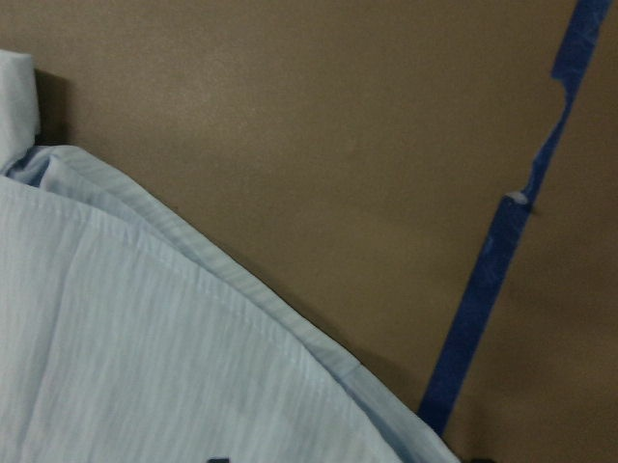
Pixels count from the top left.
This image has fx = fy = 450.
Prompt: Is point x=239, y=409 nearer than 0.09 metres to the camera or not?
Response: No.

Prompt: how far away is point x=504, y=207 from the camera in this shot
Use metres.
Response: 0.149 metres.

